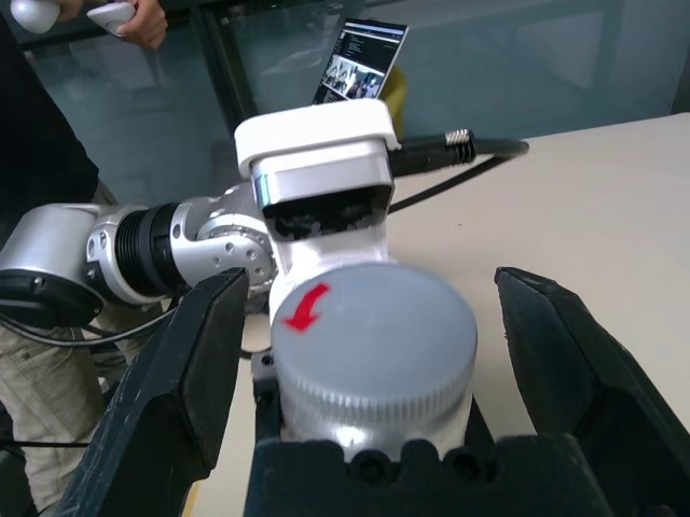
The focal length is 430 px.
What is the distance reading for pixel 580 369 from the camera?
0.264 ft

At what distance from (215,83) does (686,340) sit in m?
1.093

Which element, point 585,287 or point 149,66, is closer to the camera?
point 585,287

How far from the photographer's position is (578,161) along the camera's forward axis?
0.619 m

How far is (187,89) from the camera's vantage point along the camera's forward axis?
3.742 ft

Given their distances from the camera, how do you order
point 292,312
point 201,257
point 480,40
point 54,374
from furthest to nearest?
point 480,40
point 54,374
point 201,257
point 292,312

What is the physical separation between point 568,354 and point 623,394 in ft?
0.044

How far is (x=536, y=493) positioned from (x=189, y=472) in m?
0.065

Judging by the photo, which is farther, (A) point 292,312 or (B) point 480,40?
(B) point 480,40

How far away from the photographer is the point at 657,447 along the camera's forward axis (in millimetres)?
66

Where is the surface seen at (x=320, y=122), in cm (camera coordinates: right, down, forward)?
(-0.6, -5.0, 15.6)

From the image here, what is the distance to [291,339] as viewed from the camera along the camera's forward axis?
0.108 meters

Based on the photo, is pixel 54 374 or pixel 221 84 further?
pixel 221 84

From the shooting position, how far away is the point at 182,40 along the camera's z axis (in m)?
1.068

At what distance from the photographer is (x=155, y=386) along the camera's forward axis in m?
0.079

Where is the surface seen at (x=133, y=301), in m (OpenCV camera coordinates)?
(-0.135, 0.029, 0.280)

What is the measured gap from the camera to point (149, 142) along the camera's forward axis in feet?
4.010

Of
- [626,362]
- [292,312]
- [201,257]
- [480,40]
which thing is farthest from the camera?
[480,40]

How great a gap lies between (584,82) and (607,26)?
0.130 m

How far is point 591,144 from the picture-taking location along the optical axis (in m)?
0.657

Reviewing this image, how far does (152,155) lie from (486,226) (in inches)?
41.54

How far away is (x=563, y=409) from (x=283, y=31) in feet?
3.744

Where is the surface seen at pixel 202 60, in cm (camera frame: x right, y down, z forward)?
(-34.9, -51.0, 109.7)
